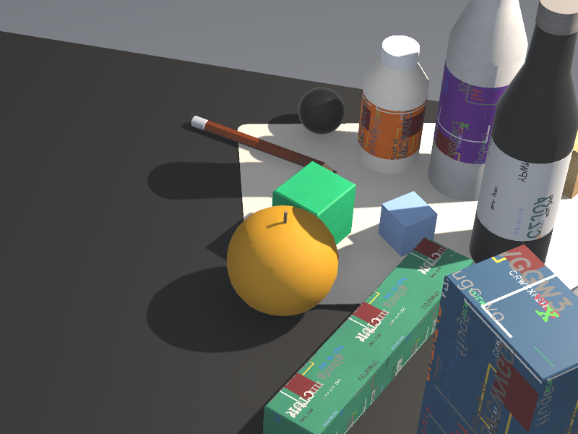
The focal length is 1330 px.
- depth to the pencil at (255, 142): 44 inches.
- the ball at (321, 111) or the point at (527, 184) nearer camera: The point at (527, 184).
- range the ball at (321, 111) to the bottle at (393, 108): 3 inches.
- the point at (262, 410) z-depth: 36 inches.
